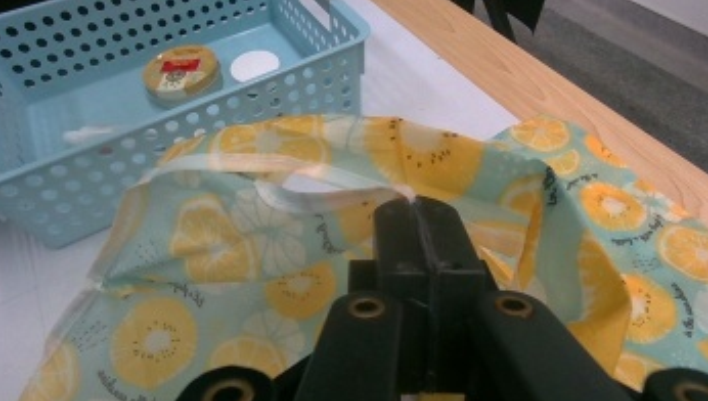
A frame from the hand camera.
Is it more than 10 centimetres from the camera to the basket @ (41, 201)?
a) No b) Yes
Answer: b
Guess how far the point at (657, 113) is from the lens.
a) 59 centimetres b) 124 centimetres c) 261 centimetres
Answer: b
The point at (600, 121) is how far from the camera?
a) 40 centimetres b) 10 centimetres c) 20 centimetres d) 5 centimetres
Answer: a
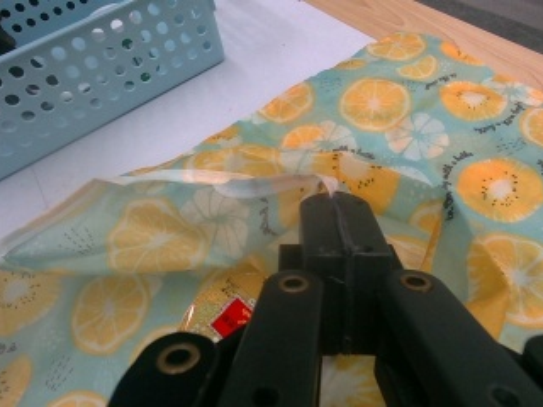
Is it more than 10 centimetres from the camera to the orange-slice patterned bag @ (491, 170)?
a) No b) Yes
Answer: b
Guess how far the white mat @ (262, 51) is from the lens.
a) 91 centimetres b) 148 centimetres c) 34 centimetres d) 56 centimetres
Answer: c
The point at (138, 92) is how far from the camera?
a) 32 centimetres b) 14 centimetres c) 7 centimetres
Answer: a
